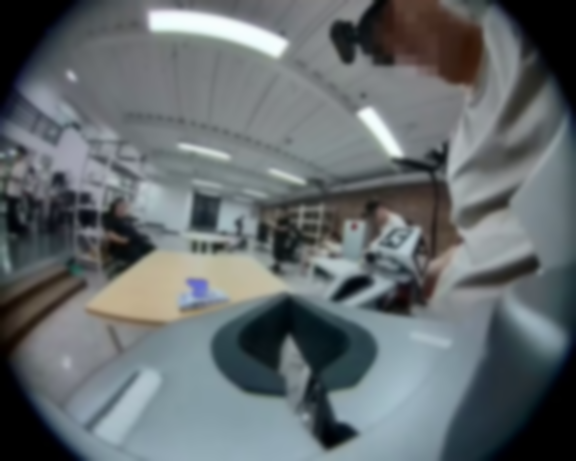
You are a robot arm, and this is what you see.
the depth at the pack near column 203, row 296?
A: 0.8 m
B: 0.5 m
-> B
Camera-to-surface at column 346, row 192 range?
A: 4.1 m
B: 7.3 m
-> A
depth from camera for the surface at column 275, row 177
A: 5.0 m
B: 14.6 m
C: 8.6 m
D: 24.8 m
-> A
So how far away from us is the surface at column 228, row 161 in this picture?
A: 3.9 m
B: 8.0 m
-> A
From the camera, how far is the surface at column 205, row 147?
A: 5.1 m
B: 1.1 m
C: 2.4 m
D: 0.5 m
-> C
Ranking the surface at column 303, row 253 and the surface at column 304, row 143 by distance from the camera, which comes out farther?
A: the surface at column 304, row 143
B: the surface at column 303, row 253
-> B
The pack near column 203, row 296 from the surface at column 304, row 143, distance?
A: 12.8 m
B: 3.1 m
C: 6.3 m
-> B
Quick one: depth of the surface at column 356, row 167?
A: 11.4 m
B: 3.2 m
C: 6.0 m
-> B
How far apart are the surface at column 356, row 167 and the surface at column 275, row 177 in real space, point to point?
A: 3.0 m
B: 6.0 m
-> A
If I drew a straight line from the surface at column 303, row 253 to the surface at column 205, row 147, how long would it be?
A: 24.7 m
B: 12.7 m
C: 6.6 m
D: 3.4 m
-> D
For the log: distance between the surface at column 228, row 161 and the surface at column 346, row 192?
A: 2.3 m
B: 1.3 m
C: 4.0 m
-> C
